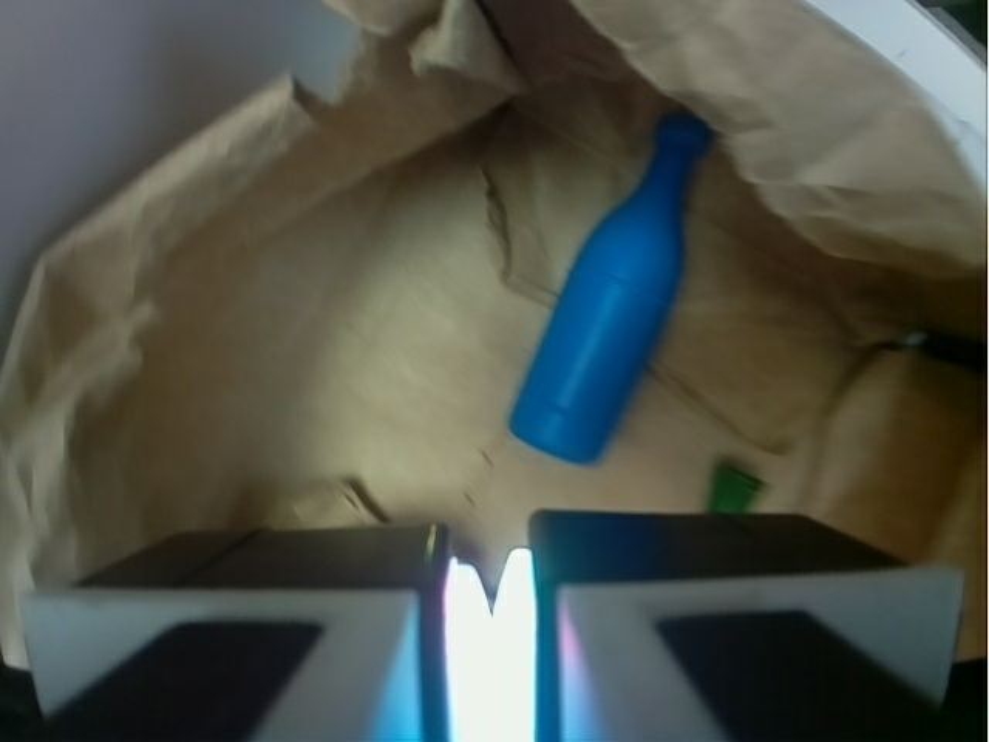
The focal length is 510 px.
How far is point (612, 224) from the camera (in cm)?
15.0
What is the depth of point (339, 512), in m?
0.186
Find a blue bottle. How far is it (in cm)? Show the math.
Location: (620, 292)
Edges: (575, 265), (669, 305)
Size in the image = sqrt((669 - 575)**2 + (305 - 265)**2) = 102 px
True size ~ 3.1 cm
Depth = focal length * true size / size in the image = 510 * 3.1 / 102 = 15.5 cm
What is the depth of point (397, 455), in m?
0.190
